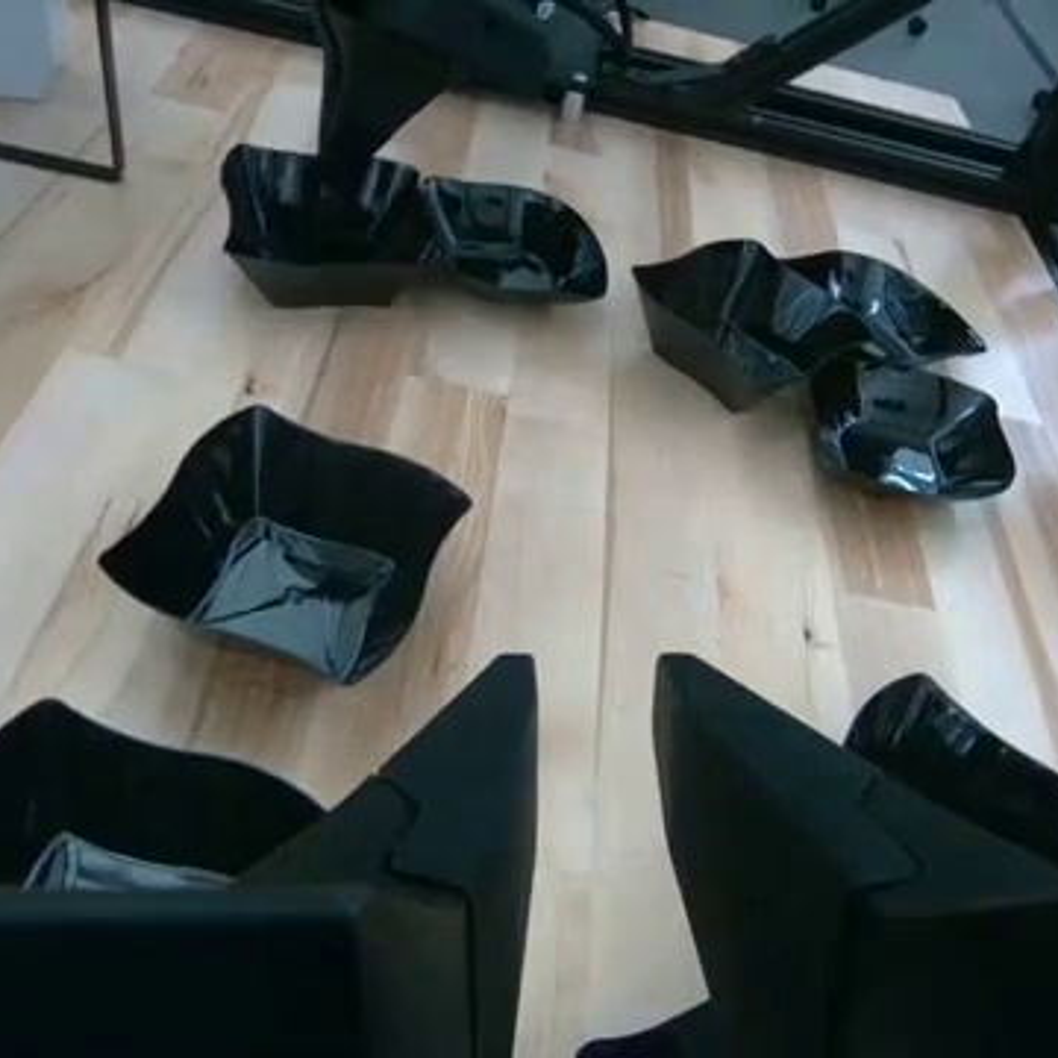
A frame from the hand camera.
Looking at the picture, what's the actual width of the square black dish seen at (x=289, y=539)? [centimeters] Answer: Something like 8.5 cm.
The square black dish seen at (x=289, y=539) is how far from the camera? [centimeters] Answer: The camera is 33.1 cm from the square black dish seen at (x=289, y=539).
